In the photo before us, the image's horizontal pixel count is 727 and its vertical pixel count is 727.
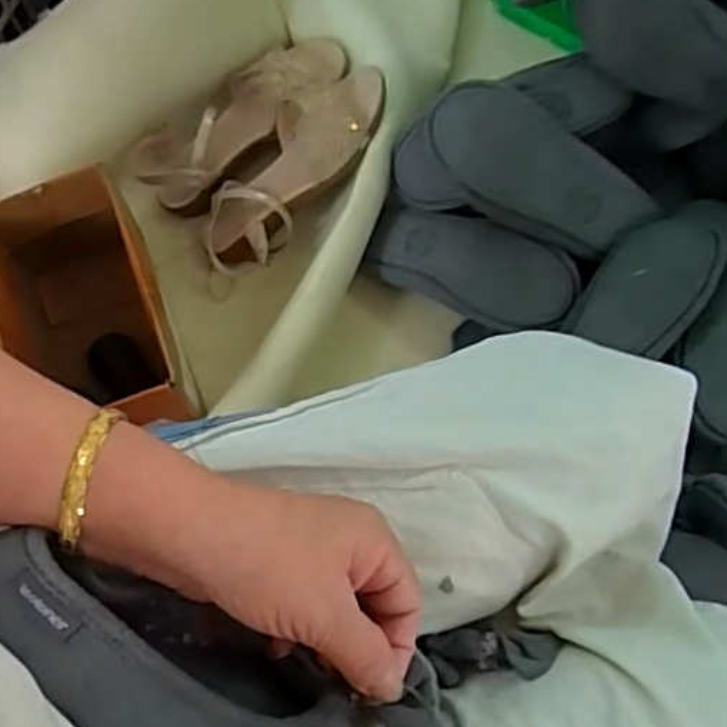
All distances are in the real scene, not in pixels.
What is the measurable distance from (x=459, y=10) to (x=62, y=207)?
1.619 ft

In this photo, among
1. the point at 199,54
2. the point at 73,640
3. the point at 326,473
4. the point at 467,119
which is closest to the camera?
the point at 73,640

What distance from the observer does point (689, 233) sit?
0.753 meters

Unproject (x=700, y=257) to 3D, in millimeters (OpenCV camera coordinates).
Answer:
(298, -91, 741)

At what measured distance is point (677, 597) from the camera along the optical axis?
43.0 cm

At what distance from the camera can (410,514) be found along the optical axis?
379mm

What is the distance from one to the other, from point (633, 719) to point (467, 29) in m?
0.795

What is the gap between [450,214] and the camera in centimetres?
82.5

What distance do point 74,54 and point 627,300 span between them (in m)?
0.576

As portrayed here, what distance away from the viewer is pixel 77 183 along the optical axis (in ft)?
2.448

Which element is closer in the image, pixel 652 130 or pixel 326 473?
pixel 326 473

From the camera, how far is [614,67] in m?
0.777

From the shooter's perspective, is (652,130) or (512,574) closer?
(512,574)

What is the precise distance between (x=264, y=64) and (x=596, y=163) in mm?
358

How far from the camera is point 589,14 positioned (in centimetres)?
75.5

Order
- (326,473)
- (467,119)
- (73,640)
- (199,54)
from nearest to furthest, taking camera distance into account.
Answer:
1. (73,640)
2. (326,473)
3. (467,119)
4. (199,54)

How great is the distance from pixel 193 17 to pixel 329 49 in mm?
154

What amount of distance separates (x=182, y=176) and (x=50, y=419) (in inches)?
23.14

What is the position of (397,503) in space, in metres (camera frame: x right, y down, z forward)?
(0.016, 0.067, 0.379)

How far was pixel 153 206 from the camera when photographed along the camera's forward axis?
89.1cm

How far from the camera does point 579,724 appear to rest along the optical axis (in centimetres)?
36.3

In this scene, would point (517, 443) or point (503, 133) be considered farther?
point (503, 133)

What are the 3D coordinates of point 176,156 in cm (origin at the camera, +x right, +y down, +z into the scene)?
(-20.3, -22.2, 88.5)
